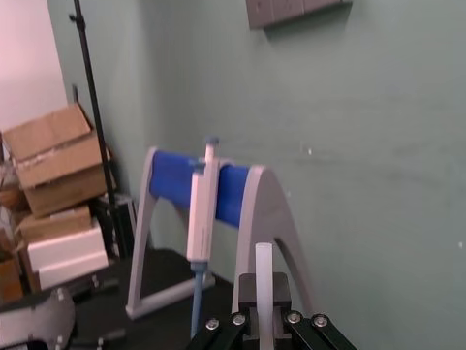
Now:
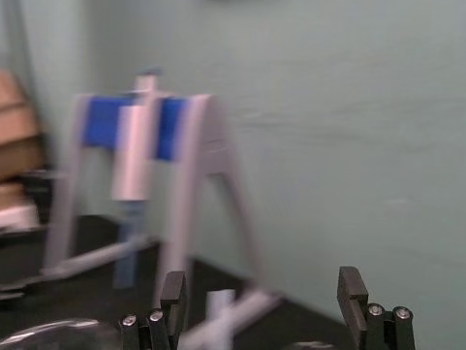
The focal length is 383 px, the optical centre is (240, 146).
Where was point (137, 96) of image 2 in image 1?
[198, 164]
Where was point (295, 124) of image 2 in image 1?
[348, 163]
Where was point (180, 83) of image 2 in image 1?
[235, 120]
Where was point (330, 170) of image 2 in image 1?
[387, 210]
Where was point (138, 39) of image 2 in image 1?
[194, 77]
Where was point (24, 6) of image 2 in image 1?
[91, 44]
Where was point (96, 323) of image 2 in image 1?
out of view
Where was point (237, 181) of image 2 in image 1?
[293, 243]
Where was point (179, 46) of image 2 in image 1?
[233, 84]
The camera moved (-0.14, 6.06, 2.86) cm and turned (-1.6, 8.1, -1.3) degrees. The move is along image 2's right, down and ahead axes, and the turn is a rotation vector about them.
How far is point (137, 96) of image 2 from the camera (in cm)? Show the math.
Match in image 1: (198, 164)
Lens distortion: small
Corrected for the turn = (198, 164) rotated by (1.6, -8.1, 1.3) degrees = (142, 152)
Parallax in y = 152 - 96 = 56 px
Pixels from centre = 152 - 146 = 6 px
Depth = (focal length × move down - pixels from centre × move ahead) / parallax = (383 × 6.06 - 6 × 2.86) / 56 = (2320.98 - 17.16) / 56 = 2303.82 / 56 = 41.1 cm
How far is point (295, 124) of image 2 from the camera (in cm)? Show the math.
Match in image 1: (348, 163)
Lens distortion: small
Corrected for the turn = (348, 163) rotated by (1.6, -8.1, 1.3) degrees = (291, 154)
Parallax in y = 154 - 124 = 30 px
Pixels from centre = 154 - 146 = 8 px
Depth = (focal length × move down - pixels from centre × move ahead) / parallax = (383 × 6.06 - 8 × 2.86) / 30 = (2320.98 - 22.88) / 30 = 2298.1 / 30 = 76.6 cm
